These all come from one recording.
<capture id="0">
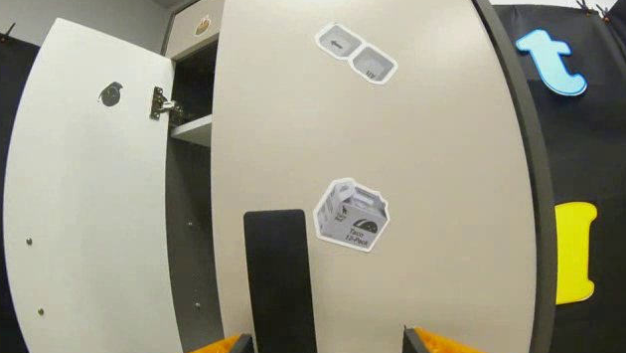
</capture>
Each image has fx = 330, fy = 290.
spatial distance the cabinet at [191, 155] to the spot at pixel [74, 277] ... 30.4 centimetres
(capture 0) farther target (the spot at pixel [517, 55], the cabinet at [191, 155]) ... the spot at pixel [517, 55]
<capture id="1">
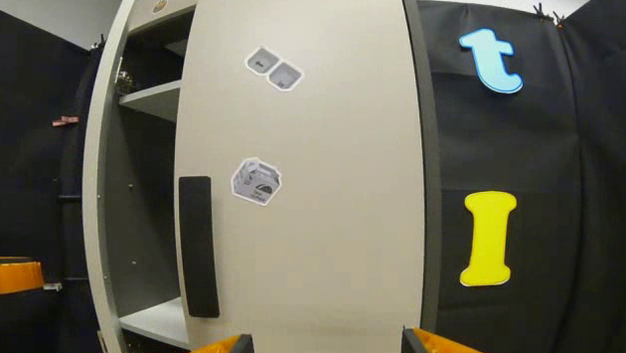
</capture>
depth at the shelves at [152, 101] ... 49.9 centimetres
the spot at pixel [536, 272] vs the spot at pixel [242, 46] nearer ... the spot at pixel [242, 46]
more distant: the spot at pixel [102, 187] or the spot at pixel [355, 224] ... the spot at pixel [102, 187]
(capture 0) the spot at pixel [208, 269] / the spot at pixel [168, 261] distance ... 9.2 centimetres
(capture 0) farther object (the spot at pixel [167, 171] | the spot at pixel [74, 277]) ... the spot at pixel [167, 171]
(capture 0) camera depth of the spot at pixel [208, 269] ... 50.7 centimetres
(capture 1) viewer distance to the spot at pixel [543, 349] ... 71.8 centimetres
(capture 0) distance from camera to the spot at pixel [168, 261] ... 43.2 centimetres
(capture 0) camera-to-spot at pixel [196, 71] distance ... 55.5 centimetres
